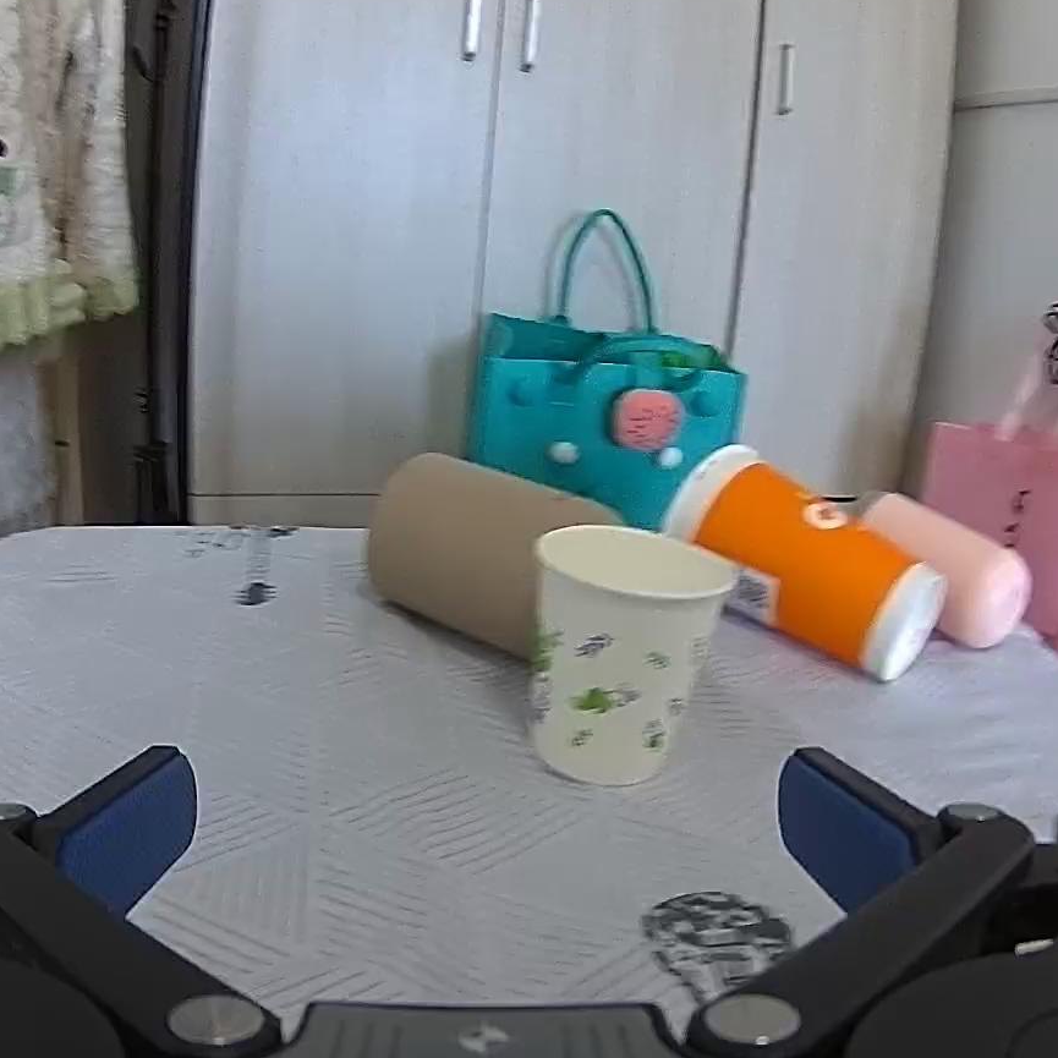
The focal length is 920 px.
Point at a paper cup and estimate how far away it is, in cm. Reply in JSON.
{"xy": [632, 601], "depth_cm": 29.2}
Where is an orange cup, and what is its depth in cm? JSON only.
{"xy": [822, 579], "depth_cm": 41.9}
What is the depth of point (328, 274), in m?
1.039
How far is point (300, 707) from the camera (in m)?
0.352
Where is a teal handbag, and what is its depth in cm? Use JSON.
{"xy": [612, 418], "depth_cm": 95.8}
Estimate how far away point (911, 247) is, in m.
1.205
